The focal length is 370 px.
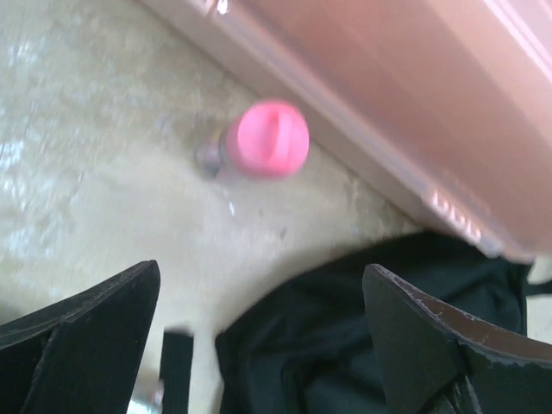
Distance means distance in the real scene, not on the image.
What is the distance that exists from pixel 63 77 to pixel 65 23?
1.52 inches

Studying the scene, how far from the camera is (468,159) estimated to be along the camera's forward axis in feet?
0.73

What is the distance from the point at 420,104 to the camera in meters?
0.20

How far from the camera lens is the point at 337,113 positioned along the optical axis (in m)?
0.23

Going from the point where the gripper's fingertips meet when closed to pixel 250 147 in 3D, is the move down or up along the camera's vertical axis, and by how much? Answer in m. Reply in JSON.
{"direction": "up", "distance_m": 0.057}

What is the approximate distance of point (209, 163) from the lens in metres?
0.31

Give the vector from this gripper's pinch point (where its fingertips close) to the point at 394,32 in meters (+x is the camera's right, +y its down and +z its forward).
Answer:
(0.060, -0.104, 0.019)

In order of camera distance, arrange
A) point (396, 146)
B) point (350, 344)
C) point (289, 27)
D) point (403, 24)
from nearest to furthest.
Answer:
point (403, 24) → point (289, 27) → point (396, 146) → point (350, 344)

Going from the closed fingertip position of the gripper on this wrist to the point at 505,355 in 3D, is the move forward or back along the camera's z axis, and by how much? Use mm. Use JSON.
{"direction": "back", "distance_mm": 86}

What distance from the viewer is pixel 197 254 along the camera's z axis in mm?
311

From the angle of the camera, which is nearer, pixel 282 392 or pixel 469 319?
pixel 469 319

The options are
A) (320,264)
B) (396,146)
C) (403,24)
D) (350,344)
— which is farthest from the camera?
(320,264)

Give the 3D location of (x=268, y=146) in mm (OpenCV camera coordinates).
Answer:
(-4, -32, 196)

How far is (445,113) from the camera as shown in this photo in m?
0.20

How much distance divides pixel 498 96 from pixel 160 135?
0.23 metres

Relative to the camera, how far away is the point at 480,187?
242 mm

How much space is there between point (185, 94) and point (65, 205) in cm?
12.5

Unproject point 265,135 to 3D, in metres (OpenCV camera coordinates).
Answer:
(-0.006, -0.037, 0.195)

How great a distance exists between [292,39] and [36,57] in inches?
7.40

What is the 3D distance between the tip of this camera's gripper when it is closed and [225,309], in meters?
0.19

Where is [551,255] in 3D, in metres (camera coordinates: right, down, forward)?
(0.209, 0.037, 0.277)

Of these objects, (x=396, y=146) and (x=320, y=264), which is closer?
(x=396, y=146)

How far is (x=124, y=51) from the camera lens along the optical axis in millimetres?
283

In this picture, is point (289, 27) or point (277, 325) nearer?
point (289, 27)

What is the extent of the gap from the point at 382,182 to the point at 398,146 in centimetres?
8.6

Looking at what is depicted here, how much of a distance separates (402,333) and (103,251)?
24.7 cm

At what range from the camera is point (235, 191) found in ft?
1.05
